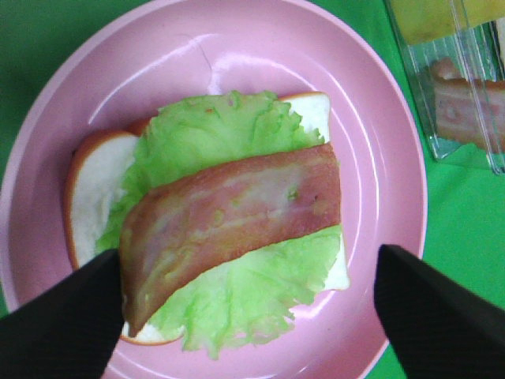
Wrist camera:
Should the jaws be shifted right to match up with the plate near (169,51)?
no
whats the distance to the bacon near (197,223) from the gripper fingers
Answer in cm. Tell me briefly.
Something like 3.3cm.
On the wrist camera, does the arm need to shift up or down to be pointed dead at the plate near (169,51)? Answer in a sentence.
It's up.
